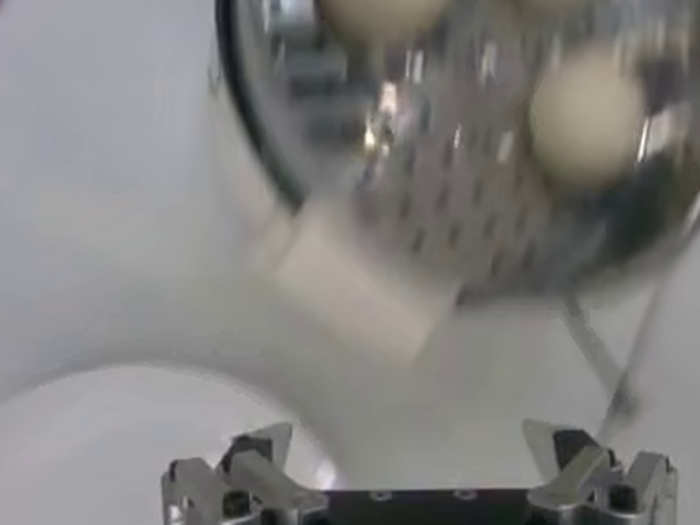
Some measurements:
width of the bun (cm)? No need to be exact.
About 7 centimetres
Estimate the camera's range to the plate. (Unit: cm) No need to be exact.
About 38 centimetres
Estimate the distance between the camera and the bun. (Unit: cm) No need to be exact.
About 33 centimetres
